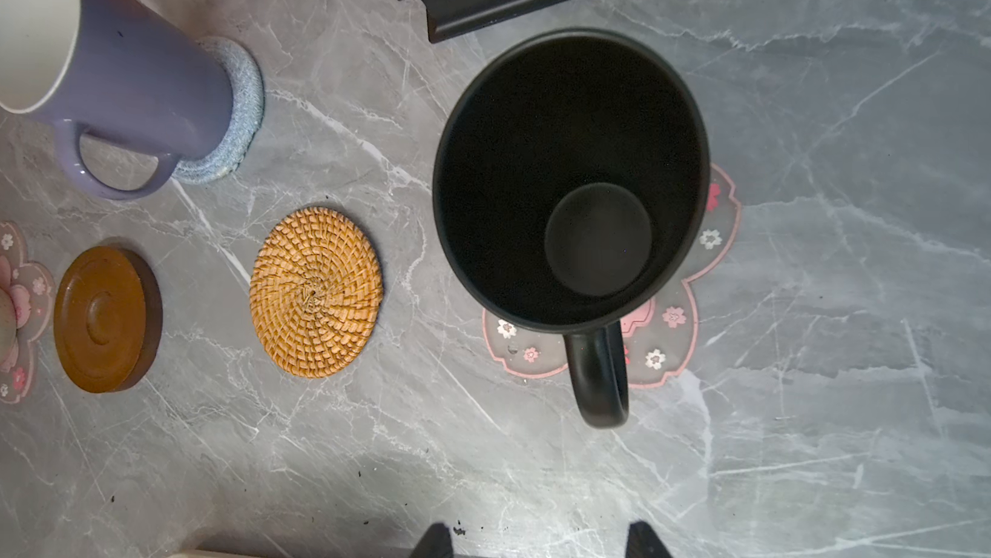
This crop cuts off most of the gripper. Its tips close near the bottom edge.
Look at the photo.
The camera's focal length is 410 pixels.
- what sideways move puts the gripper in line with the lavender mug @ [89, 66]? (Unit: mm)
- 241mm to the left
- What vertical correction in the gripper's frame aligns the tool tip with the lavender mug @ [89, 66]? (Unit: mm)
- 99mm up
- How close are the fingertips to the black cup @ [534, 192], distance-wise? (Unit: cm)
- 14.9cm
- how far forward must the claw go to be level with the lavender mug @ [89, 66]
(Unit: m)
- 0.196m
